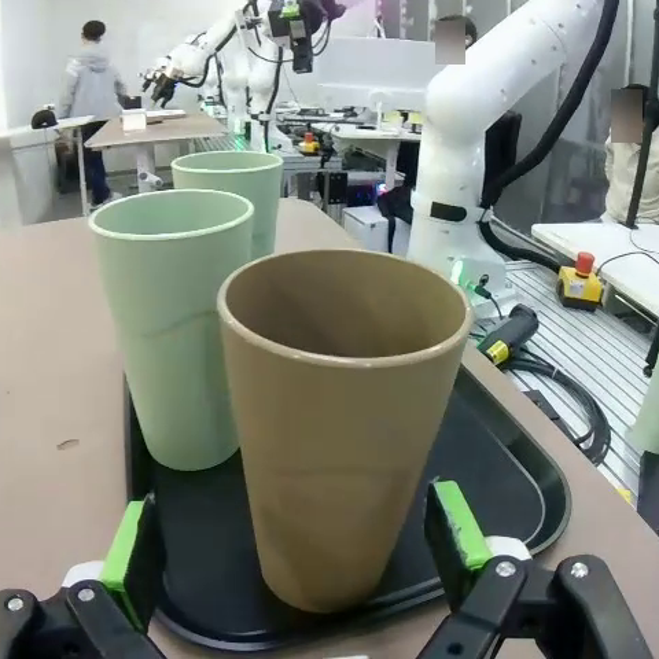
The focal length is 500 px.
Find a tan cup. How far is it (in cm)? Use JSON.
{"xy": [345, 342], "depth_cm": 21.7}
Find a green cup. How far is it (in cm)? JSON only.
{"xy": [170, 246], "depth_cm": 21.4}
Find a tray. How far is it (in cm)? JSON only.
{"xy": [220, 604], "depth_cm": 22.3}
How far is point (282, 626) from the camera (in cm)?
21.3
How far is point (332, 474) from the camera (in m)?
0.156
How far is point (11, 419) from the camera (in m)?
0.336
